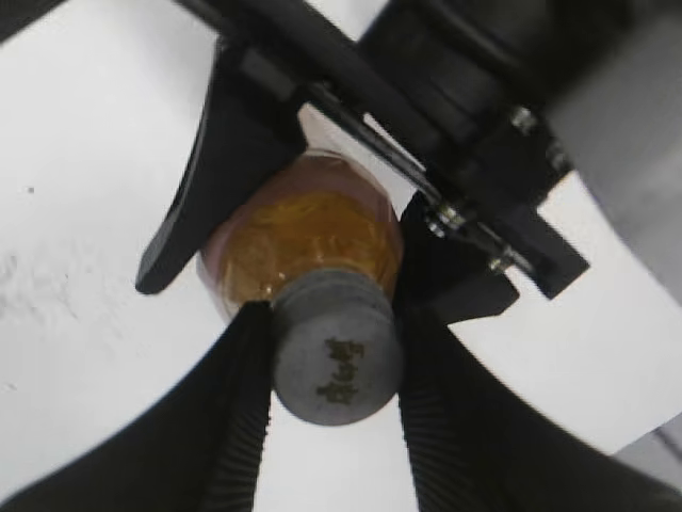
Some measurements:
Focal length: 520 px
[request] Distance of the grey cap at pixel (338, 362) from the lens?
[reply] Around 10.3 cm.
